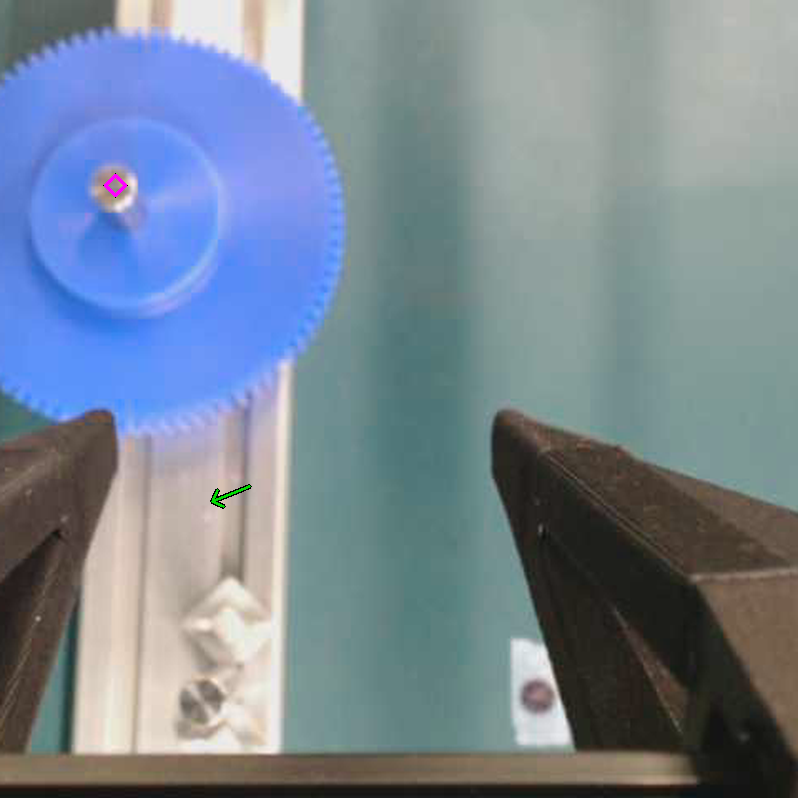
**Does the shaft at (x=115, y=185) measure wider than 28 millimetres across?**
no

